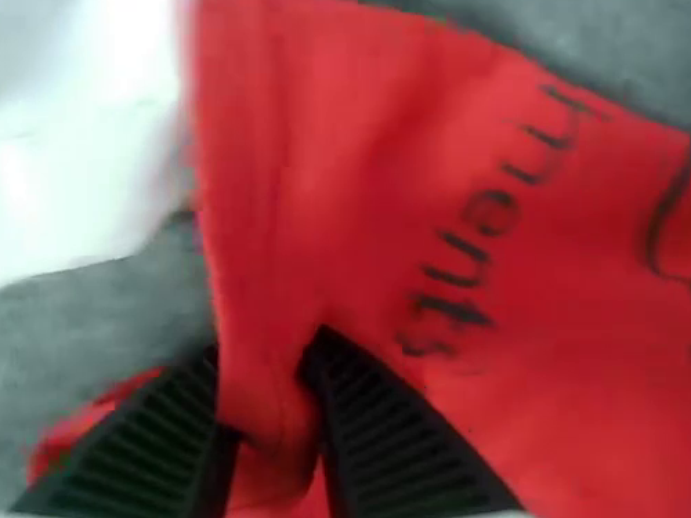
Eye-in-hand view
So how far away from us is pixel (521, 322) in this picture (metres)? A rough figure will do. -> 0.14 m
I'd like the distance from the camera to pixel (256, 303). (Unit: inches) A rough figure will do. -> 5 in
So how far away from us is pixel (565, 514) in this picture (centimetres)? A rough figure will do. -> 15 cm
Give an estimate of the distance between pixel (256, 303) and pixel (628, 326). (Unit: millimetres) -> 81 mm
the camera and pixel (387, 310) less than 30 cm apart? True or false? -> True
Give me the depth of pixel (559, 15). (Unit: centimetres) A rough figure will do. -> 13 cm
